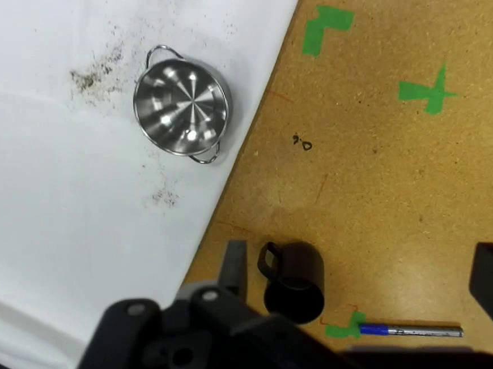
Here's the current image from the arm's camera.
What's the minimum gripper opening that fits around the bowl located at <182, 107>? About 116 millimeters.
Okay, the bowl located at <182, 107> versus the pen located at <420, 331>: which one's closer to the camera? The bowl.
Estimate the distance that separates the cloth located at <35, 170> and the pen located at <420, 331>. About 647 millimeters.
What's the camera's distance to the cloth located at <35, 170>? About 617 millimeters.
